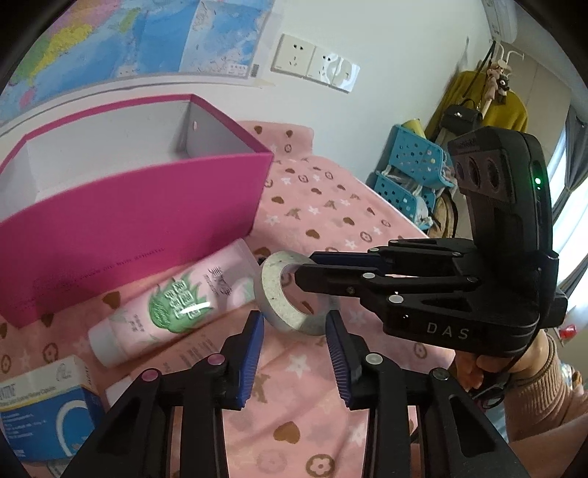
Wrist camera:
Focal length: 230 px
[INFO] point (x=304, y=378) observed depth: 156 mm
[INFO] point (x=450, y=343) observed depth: 82 mm
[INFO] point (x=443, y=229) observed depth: 952 mm
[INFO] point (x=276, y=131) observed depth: 417 mm
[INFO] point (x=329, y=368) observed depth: 167 mm
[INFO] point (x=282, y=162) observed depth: 413 mm
